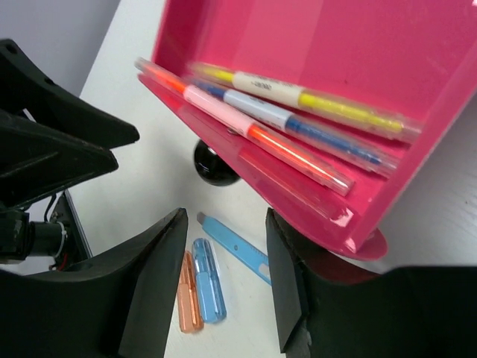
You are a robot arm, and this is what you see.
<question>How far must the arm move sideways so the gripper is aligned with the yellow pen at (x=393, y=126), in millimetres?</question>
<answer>From here, 56 millimetres right.</answer>
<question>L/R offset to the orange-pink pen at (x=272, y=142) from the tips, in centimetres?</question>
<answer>2.0 centimetres right.</answer>
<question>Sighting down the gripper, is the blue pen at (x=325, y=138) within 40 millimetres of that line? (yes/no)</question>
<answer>No</answer>
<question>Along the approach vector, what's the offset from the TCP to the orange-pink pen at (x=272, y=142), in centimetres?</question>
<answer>The orange-pink pen at (x=272, y=142) is 0.7 centimetres ahead.</answer>
